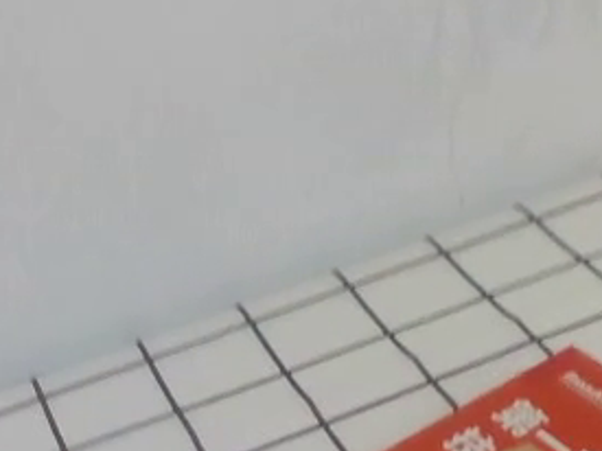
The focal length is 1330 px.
estimated 3D distance, the surface at <386, 62> to the surface at <487, 373>	139 mm.
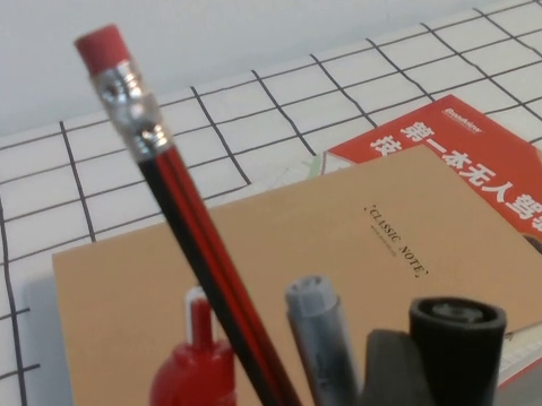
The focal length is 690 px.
estimated 3D distance, the grey pen at <323, 343> to the red-and-black pencil at <181, 230>	33 mm.
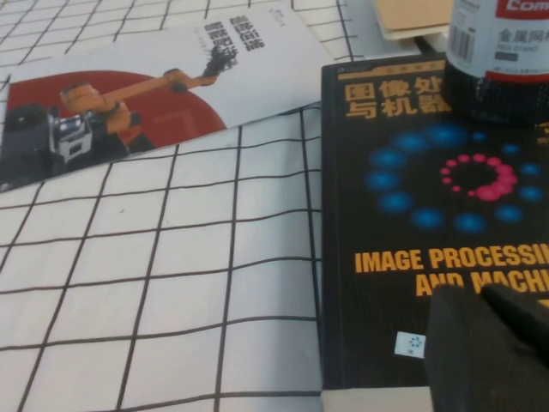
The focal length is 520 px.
estimated 3D distance, the textbook at <403, 215> to the brochure at <145, 93>	295 mm.
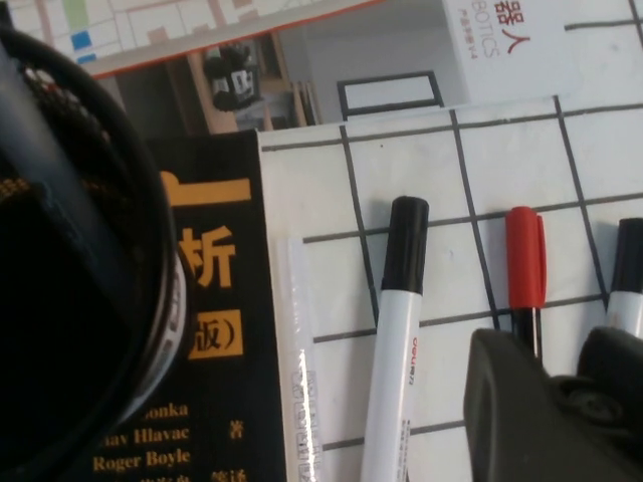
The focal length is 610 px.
estimated 3D distance, the surface at <169, 385> to the surface at <244, 462>	34 mm.
